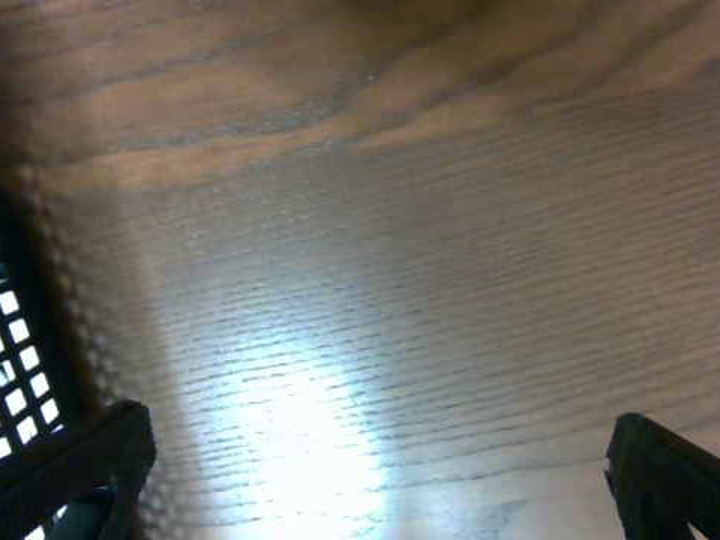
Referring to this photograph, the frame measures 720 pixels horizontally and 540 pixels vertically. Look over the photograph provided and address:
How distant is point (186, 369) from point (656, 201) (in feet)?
0.73

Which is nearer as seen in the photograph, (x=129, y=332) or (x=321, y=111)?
(x=321, y=111)

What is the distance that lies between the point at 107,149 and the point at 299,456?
6.48 inches

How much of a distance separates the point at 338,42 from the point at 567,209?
0.389ft

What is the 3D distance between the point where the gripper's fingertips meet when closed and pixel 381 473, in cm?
15.6

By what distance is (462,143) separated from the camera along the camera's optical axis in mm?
202

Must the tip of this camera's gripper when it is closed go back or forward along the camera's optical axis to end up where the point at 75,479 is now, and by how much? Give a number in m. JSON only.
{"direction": "back", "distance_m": 0.019}

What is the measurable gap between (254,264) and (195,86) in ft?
0.26

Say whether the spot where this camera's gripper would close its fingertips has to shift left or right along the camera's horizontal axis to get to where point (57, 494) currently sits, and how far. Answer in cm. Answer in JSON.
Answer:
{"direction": "left", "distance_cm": 4.7}

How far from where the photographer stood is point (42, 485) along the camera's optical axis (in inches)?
2.77

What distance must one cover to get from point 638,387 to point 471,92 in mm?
154

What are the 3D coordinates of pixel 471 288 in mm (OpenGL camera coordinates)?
(50, -8, -215)

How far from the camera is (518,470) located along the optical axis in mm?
233

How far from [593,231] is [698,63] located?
0.08 m

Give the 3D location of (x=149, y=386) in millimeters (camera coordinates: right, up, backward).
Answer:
(-99, -55, -233)

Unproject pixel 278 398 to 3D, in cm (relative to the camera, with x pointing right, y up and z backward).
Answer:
(-3.8, -6.0, -23.1)

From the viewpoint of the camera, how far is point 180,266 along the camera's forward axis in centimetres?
22.0

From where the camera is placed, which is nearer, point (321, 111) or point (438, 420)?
point (321, 111)

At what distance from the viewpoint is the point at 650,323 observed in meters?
0.21

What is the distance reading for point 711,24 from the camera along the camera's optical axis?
0.613 feet

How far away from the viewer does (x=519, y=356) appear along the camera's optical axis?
22.1cm

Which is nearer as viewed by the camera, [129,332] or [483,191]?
[483,191]

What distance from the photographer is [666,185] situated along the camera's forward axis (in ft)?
0.66

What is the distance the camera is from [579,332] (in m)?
0.22

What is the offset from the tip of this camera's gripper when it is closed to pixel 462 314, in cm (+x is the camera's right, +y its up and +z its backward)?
(4.3, 1.5, -12.3)
